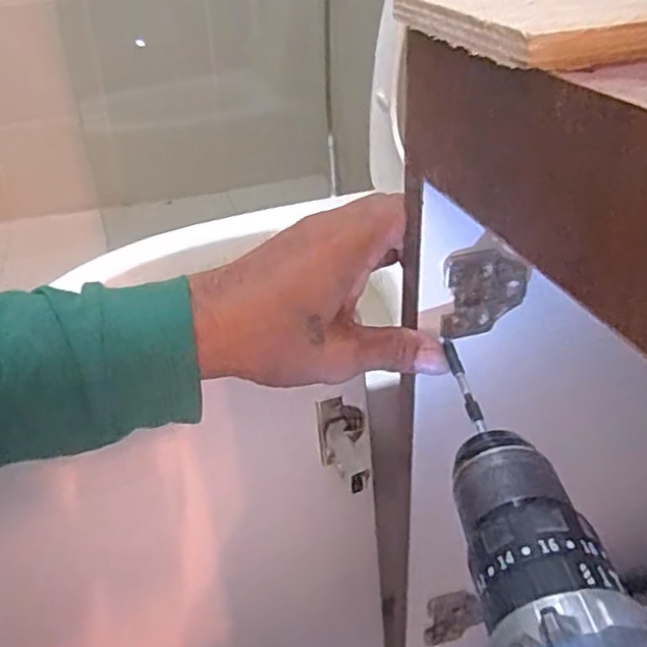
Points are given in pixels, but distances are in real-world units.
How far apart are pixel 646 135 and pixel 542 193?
0.179 feet

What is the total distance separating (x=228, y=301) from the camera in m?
0.335

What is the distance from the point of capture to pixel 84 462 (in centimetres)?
49.8

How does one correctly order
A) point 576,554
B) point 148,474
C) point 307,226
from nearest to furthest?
1. point 576,554
2. point 307,226
3. point 148,474

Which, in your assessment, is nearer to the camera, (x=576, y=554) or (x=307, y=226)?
(x=576, y=554)

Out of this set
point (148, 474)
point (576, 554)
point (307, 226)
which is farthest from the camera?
point (148, 474)

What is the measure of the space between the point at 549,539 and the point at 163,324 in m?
0.185

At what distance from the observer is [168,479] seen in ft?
1.712

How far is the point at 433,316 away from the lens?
0.377 metres

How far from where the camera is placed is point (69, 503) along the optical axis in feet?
1.664

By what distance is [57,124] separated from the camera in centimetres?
163.1

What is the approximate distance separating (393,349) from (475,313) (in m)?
0.055

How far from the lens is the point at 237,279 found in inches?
13.33

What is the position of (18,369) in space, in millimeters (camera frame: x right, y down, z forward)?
(-144, 20, 303)

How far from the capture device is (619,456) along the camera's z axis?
70.2 centimetres

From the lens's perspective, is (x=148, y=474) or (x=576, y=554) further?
(x=148, y=474)

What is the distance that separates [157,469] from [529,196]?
1.240ft

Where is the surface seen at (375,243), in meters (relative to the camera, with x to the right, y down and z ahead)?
(0.026, -0.044, 0.343)

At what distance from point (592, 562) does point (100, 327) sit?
0.223 metres

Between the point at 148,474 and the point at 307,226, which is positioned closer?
the point at 307,226

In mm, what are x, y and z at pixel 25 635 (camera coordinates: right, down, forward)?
(-239, 244, 542)

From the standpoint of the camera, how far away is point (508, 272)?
0.369 m

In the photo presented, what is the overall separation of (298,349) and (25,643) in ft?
1.285
